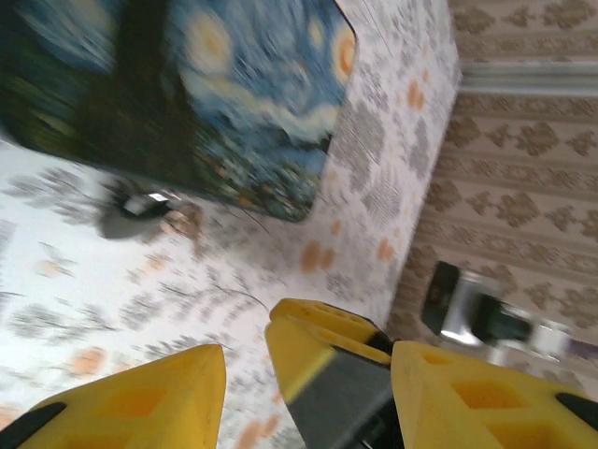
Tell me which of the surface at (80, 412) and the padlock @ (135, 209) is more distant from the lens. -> the padlock @ (135, 209)
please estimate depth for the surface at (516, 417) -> Somewhere near 5.8 cm.
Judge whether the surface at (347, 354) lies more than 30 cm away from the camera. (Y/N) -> N
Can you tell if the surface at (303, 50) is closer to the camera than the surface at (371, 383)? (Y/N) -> N
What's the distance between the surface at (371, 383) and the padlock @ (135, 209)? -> Around 14.7 cm.
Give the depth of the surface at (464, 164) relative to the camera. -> Roughly 74.1 cm from the viewpoint.
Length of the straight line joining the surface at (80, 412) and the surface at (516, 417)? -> Straight line: 7.2 cm.
